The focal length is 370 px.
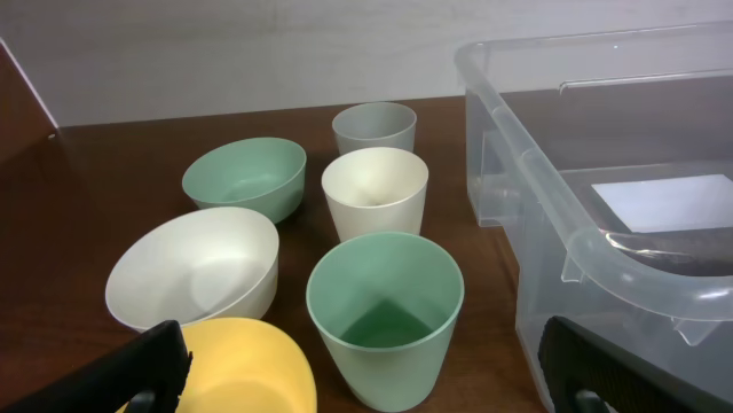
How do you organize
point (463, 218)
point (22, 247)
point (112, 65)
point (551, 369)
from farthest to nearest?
point (112, 65), point (22, 247), point (463, 218), point (551, 369)

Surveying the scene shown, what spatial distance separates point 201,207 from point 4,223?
10.39 inches

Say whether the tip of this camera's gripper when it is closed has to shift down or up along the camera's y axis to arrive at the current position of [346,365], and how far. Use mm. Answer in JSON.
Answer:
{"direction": "down", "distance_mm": 45}

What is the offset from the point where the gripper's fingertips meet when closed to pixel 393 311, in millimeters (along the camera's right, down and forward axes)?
(18, 35, 150)

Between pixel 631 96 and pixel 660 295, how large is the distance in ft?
0.975

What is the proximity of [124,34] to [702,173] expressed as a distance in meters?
0.741

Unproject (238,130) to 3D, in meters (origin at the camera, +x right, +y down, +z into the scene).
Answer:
(-0.193, -0.115, 0.555)

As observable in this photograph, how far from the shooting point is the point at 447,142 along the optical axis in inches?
18.33

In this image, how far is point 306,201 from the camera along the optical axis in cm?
39.2

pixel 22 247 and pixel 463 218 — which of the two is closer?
pixel 463 218

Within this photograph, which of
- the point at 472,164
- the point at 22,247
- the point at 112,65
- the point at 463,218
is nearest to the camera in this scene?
the point at 472,164

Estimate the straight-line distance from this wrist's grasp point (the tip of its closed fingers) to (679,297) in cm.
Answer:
9.1

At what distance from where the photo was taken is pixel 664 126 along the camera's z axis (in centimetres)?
34.9

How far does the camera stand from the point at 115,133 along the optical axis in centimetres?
59.1

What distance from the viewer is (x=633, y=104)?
0.336m

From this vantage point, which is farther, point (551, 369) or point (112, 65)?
point (112, 65)

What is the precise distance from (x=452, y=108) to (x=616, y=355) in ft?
1.682

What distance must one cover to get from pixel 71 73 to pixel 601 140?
73.8 cm

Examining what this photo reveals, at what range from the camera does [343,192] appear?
0.958ft

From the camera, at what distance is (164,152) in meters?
0.517

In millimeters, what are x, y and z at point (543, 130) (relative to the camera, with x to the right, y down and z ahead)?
(166, -73, 350)

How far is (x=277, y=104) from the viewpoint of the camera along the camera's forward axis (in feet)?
1.965

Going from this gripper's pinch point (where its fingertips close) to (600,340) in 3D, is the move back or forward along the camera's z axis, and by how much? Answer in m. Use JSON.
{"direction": "back", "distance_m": 0.017}

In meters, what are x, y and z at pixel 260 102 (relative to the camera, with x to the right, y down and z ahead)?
(-0.173, -0.168, 0.598)

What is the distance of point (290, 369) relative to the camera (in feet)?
0.696

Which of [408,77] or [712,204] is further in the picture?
[408,77]

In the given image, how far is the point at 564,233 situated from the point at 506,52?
0.210 meters
